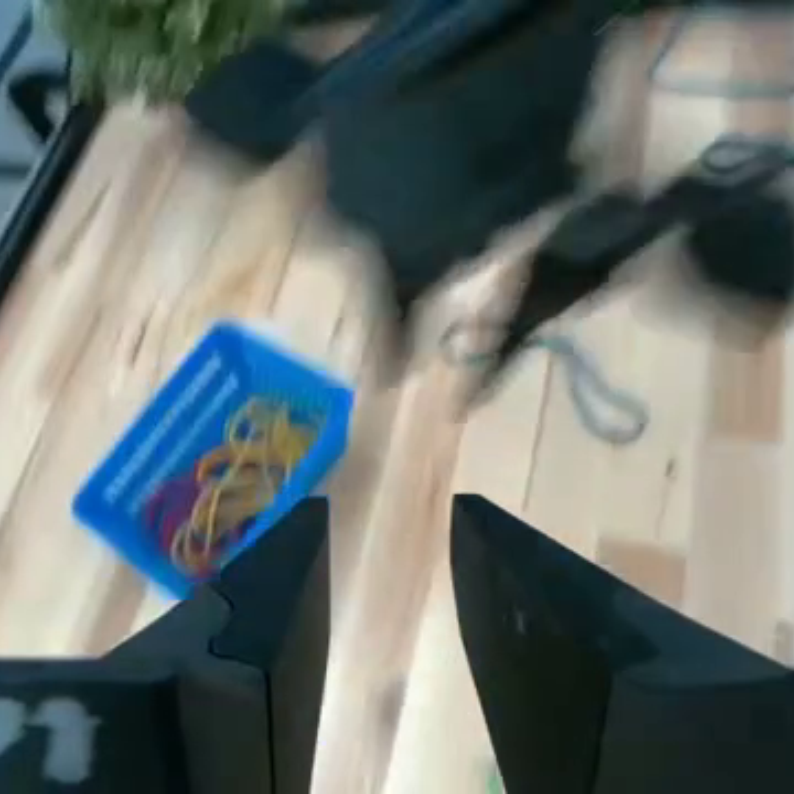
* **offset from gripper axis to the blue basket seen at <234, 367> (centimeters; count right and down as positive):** (-7.7, 8.7)
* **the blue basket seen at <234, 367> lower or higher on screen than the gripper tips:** higher
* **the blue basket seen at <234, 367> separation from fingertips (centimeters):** 38.5
